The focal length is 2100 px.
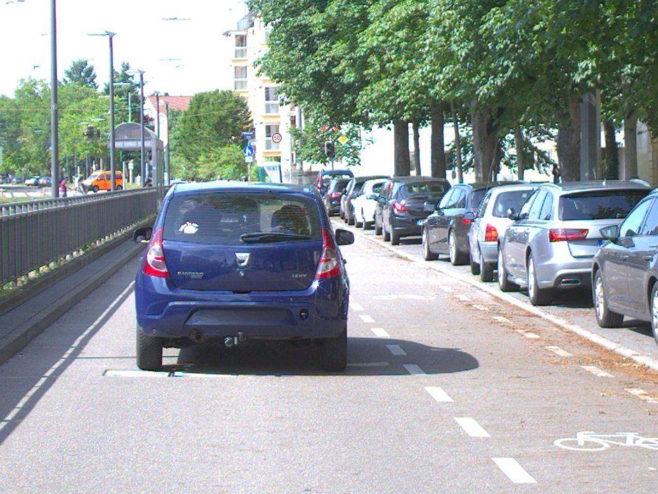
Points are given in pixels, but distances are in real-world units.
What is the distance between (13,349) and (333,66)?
59.9 m

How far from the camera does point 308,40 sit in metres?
79.0

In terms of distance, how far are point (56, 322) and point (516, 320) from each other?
210 inches

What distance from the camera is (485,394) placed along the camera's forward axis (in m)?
15.4

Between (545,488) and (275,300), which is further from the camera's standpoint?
(275,300)

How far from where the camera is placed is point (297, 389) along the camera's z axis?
1553 cm

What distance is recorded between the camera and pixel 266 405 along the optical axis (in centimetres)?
1439

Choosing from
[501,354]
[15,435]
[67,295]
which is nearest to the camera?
[15,435]

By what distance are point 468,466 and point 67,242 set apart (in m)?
17.4

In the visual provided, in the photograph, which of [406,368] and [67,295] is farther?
[67,295]

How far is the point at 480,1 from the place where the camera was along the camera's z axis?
138 feet

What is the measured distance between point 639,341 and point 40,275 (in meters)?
8.05

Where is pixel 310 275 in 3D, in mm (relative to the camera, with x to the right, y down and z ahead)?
(-144, 217, 15954)

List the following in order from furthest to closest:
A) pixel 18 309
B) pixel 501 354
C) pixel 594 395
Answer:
1. pixel 18 309
2. pixel 501 354
3. pixel 594 395

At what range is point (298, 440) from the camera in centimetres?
1243

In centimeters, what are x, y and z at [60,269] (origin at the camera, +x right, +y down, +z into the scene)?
(-345, 29, 2710)

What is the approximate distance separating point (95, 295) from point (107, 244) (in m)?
10.3

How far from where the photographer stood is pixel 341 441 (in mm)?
12461

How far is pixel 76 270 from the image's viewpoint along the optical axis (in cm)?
2809

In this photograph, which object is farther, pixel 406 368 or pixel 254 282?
pixel 406 368

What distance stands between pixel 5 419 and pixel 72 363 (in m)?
3.84

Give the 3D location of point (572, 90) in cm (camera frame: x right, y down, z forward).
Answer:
(515, -327, 4425)

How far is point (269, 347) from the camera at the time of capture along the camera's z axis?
16.4 metres
